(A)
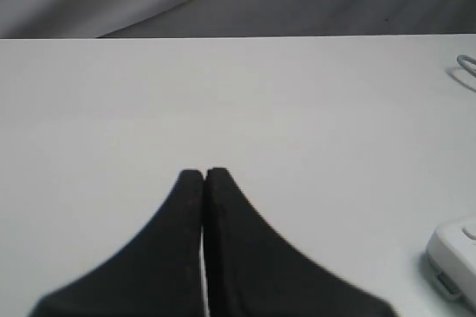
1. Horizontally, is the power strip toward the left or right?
Right
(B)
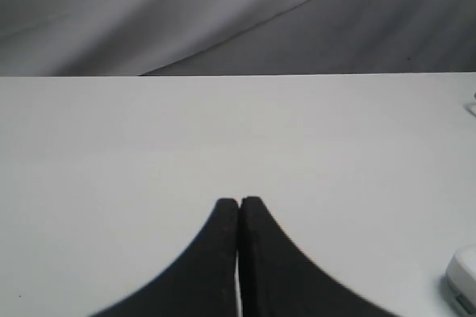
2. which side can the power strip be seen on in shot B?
Right
